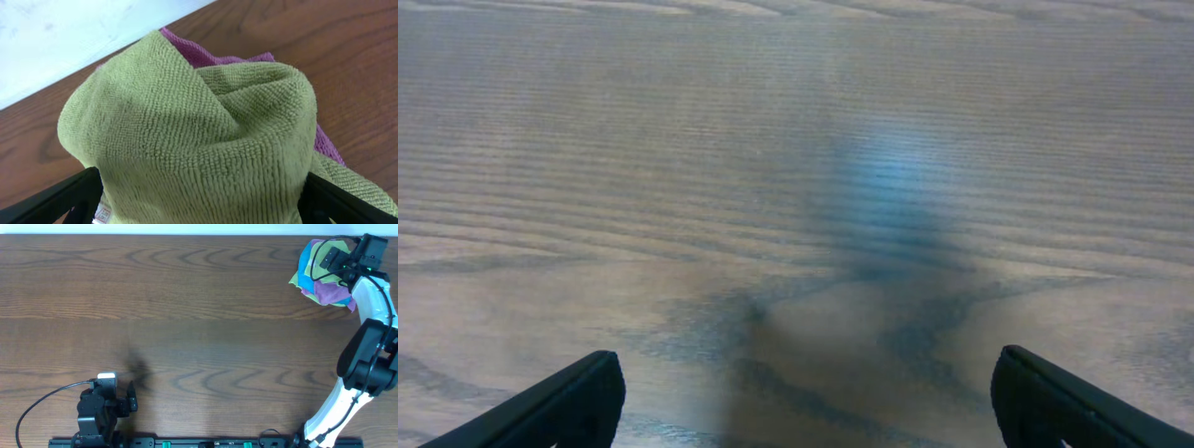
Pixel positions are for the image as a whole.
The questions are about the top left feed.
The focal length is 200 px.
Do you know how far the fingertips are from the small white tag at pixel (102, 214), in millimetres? 74
